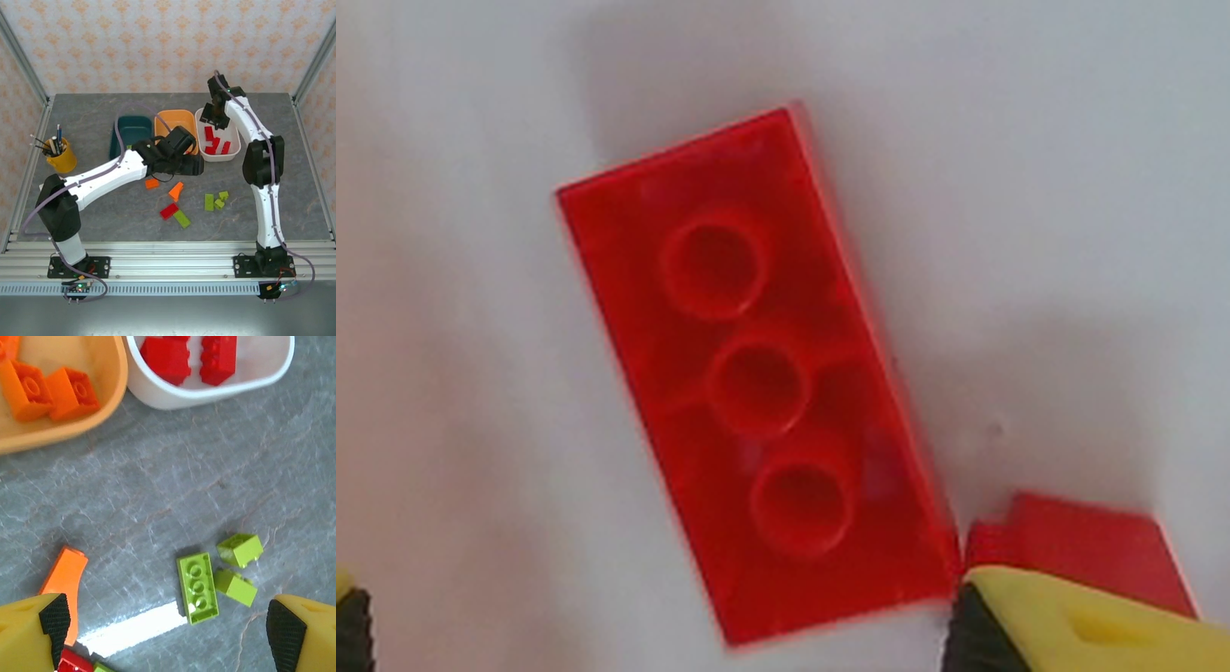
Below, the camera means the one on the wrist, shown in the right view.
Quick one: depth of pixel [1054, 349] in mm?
170 millimeters
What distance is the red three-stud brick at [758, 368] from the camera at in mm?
156 millimeters
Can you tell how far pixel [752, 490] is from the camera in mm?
156 millimeters
